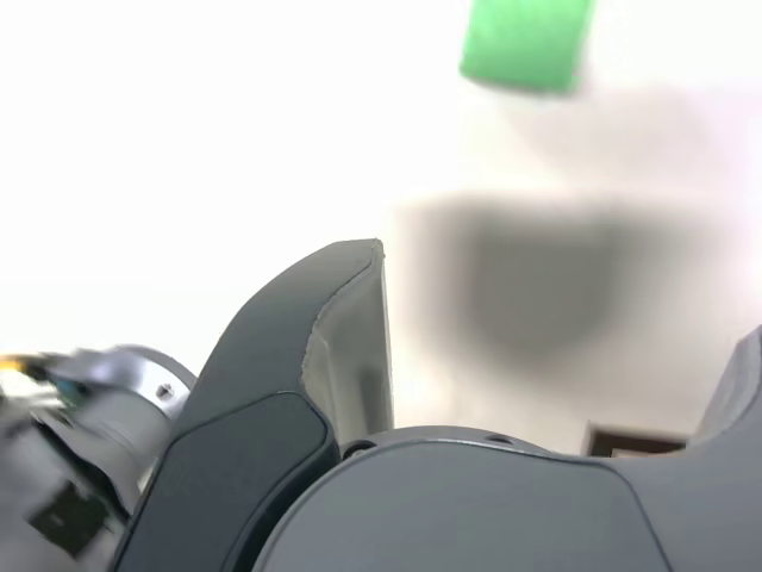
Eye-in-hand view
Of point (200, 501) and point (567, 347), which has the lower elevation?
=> Point (567, 347).
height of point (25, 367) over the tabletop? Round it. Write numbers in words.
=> Two centimetres.
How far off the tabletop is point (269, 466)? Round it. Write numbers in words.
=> Nineteen centimetres.
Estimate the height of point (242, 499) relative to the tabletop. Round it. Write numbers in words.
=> Nineteen centimetres.
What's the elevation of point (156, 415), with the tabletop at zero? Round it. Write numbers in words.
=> Three centimetres.
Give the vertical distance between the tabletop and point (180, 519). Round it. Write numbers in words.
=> Twenty centimetres.
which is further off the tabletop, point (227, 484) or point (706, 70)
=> Point (227, 484).
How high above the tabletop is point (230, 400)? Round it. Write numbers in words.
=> Eighteen centimetres.
